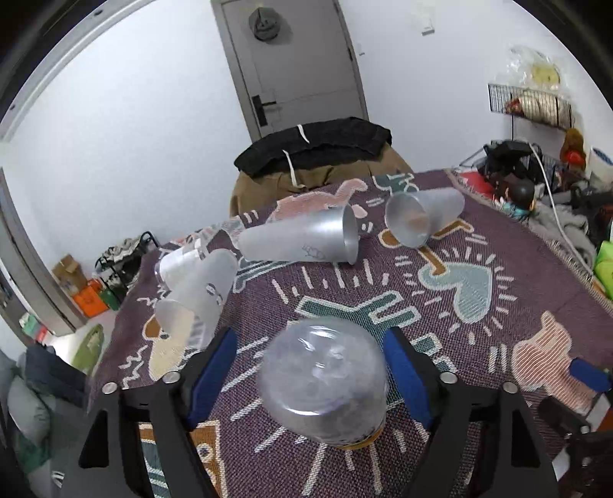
<question>In terms of distance to the camera, which is greater: the patterned blanket at (479, 245) or the surface at (330, 407)? Use a full sentence.</question>
<answer>Comparing the patterned blanket at (479, 245) with the surface at (330, 407), the object at greater depth is the patterned blanket at (479, 245).</answer>
<question>For my depth test, please say which of the surface at (301, 314) and the surface at (453, 107) is the farther object. Use a full sentence.</question>
<answer>In terms of distance to the camera, between the surface at (301, 314) and the surface at (453, 107) the larger belongs to the surface at (453, 107).</answer>
<question>camera to the surface at (353, 192) distance pls
Use a full sentence.</question>
<answer>In this image, the depth of the surface at (353, 192) is roughly 49.5 centimeters.</answer>
<question>How far off is the surface at (281, 158) from whoever took this picture? Use a full sentence.</question>
<answer>Measured from the camera, the surface at (281, 158) is 66.1 centimeters away.</answer>
<question>Distance of the surface at (182, 199) from the lens? Use a full sentence.</question>
<answer>Measured from the camera, the surface at (182, 199) is 156.0 centimeters away.</answer>
